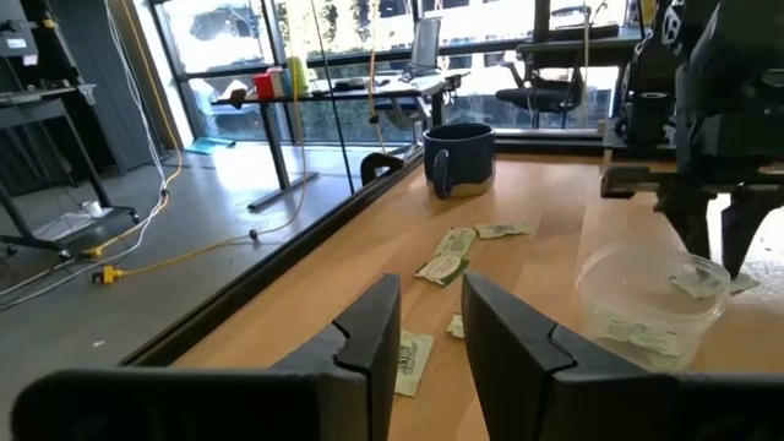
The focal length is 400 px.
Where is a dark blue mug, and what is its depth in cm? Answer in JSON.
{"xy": [458, 142], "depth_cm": 53.6}
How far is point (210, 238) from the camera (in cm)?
266.6
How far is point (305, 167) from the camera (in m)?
3.53
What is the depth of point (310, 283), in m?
0.42
